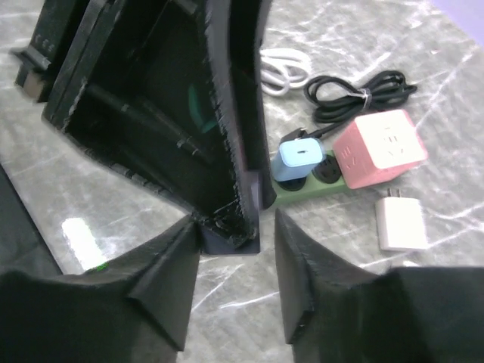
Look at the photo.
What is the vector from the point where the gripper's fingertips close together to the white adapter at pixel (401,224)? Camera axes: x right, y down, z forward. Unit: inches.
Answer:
7.1, 1.3, 7.3
